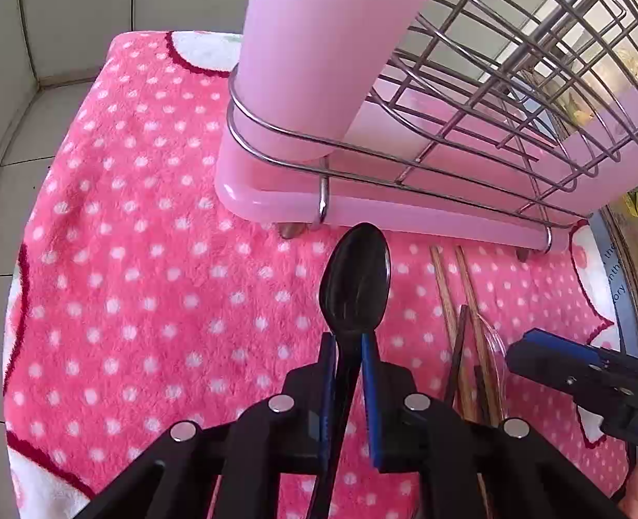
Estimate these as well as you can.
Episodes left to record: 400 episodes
Depth estimate for the pink drip tray at column 405, row 209, please. In cm, please. A rough figure will do. Leave out the unit.
Answer: 16
camera to the pink cutlery cup at column 330, row 24 distance pls
In cm, please. A rough figure will do. Leave out the unit.
Answer: 8
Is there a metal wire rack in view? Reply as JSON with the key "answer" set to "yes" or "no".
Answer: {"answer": "yes"}
I'm checking: the pink dotted towel at column 144, row 273 further than 20 cm from the camera? Reply YES or NO.
Answer: NO
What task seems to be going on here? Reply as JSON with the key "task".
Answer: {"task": "picking up or putting away utensils at a dish rack"}
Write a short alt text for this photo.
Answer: A black gripper holds a black spoon over a pink cloth with white dots, beside a pink dish rack.
Depth comparison between the chopsticks at column 469, row 296 and the black plastic spoon at column 355, row 281: which is farther?
Answer: chopsticks
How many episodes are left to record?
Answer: There are 400 episodes left to record.
